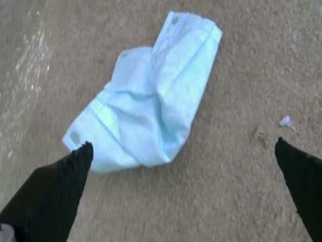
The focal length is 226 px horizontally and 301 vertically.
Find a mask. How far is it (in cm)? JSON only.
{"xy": [148, 118], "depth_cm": 16.8}
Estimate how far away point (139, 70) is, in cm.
18.2
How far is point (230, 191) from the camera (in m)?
0.180
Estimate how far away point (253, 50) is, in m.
0.192
